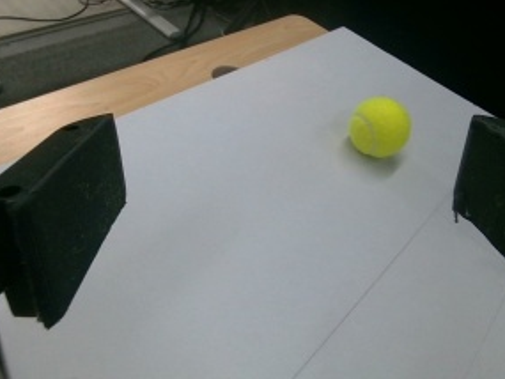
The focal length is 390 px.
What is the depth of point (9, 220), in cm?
6.1
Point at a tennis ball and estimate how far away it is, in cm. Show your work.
Location: (381, 121)
Opposite edges: (349, 126), (410, 126)
Size in pixels = 410 - 349 = 61 px
Actual size: about 6.3 cm
Depth = focal length * actual size / size in pixels = 390 * 6.3 / 61 = 40.3 cm
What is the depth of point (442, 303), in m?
0.330
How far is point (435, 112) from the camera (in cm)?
54.2
